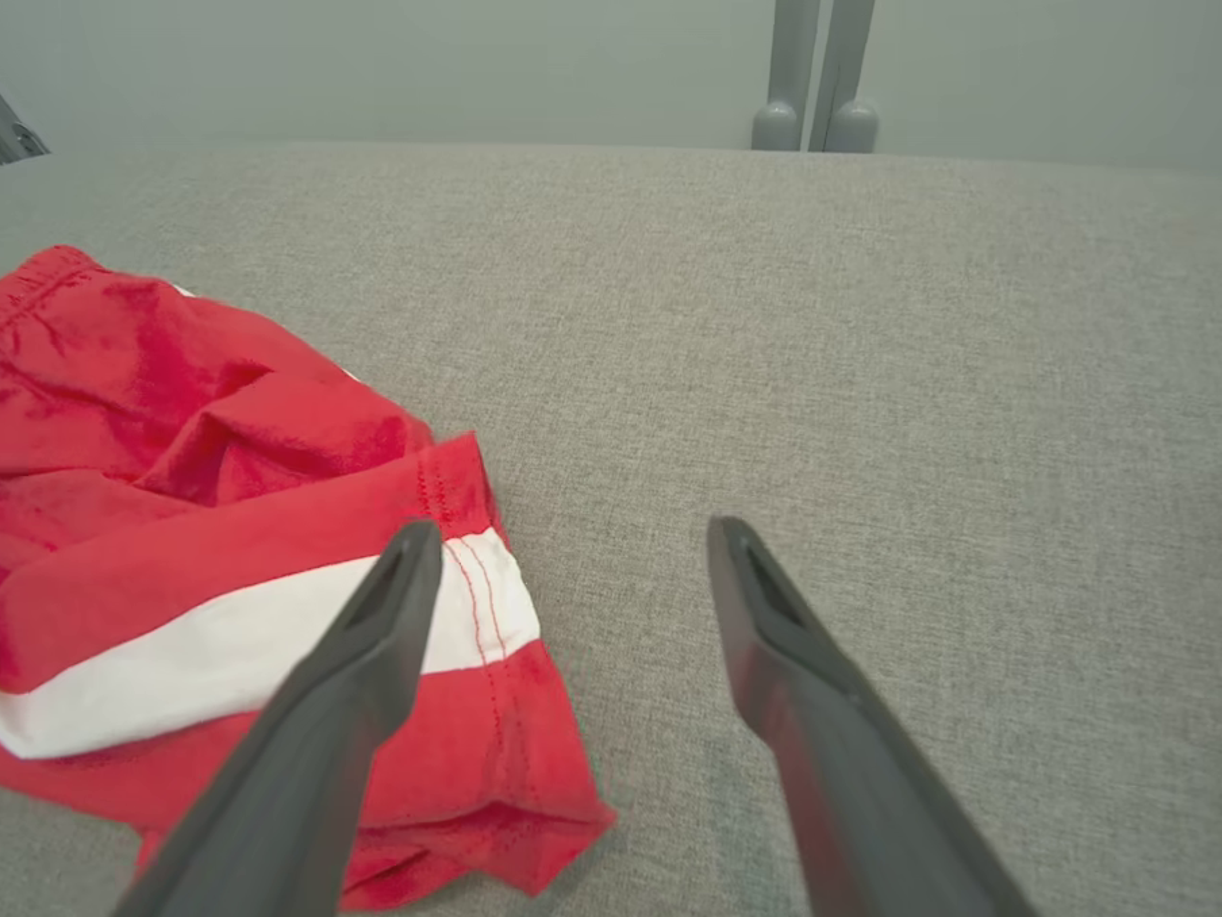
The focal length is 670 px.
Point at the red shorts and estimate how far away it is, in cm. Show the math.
Position in the image: (129, 447)
Edge pixels: (110, 819), (284, 329)
Size in the image = sqrt((284 - 110)^2 + (819 - 329)^2) = 520 px
Physical size: about 16.8 cm
Distance = focal length * physical size / size in the image = 670 * 16.8 / 520 = 21.6 cm
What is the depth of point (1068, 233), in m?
0.279
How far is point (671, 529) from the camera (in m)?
0.220
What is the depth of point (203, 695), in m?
0.170
